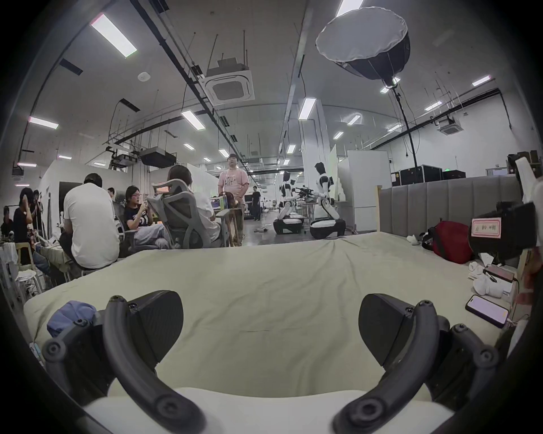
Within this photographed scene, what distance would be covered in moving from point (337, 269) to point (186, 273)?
655 mm

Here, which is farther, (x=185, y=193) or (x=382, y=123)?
(x=382, y=123)

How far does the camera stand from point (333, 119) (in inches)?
230.11

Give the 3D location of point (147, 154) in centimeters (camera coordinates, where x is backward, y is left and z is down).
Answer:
(-486.8, 499.3, -253.3)

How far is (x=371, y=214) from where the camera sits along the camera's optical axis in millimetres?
2994

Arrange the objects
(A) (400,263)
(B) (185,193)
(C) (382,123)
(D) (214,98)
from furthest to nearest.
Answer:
(C) (382,123) > (D) (214,98) > (B) (185,193) > (A) (400,263)

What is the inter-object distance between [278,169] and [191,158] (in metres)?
4.207

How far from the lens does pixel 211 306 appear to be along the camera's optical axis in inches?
15.73

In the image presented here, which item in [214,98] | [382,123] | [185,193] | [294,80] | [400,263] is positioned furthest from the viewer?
[382,123]

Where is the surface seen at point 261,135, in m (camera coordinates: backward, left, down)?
(-7.010, 0.495, -3.918)

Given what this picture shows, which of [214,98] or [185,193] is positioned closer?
[185,193]

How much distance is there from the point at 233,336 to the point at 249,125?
7539 millimetres

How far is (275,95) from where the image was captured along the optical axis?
468.6 cm

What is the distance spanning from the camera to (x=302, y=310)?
0.369 meters

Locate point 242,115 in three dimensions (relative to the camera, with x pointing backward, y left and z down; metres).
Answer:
(-5.827, 1.233, -4.296)

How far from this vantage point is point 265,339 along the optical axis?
0.276 meters

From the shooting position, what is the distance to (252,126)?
6449 millimetres

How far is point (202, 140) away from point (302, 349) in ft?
26.439

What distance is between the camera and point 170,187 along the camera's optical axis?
1024 mm

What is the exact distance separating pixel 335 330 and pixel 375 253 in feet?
1.886

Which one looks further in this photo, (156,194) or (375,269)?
(156,194)

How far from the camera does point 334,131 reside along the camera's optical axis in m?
6.021

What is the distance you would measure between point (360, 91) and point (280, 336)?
703.6 cm
